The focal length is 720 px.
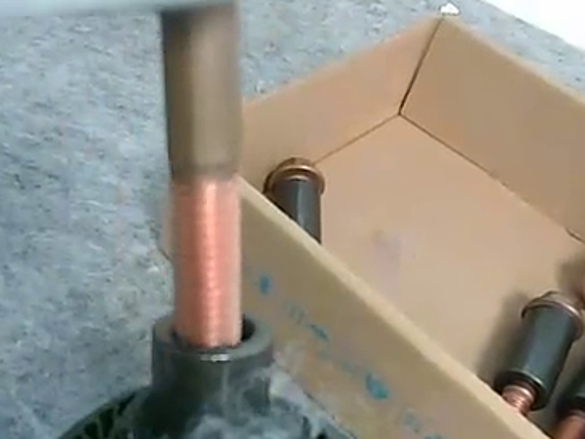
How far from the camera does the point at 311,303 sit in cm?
20.8

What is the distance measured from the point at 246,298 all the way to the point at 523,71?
0.492ft

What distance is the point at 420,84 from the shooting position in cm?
32.6

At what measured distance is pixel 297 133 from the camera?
28.3cm

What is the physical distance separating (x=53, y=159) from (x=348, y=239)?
0.387ft

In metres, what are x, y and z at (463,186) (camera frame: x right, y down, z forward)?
(0.073, -0.014, 0.316)

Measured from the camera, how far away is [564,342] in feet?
0.809

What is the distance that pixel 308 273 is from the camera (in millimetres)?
203

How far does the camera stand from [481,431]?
0.182m

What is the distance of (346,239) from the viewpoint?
28.0 centimetres

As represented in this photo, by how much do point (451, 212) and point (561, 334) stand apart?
74 mm

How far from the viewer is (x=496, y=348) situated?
25.8 centimetres

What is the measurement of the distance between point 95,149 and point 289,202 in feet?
0.273

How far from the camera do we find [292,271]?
208mm

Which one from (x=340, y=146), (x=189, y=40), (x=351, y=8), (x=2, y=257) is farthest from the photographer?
(x=351, y=8)

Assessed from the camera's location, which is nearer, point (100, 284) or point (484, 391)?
point (484, 391)

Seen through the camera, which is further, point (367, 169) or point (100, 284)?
point (367, 169)

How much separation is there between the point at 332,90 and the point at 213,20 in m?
0.200

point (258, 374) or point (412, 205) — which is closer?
point (258, 374)

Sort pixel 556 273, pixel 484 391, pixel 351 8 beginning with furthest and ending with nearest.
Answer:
pixel 351 8 → pixel 556 273 → pixel 484 391

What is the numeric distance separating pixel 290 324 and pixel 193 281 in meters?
0.124

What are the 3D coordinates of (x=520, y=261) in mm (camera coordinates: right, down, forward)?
(90, 17, 292)

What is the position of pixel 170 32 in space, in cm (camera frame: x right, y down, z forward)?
(-1.5, -2.3, 9.1)
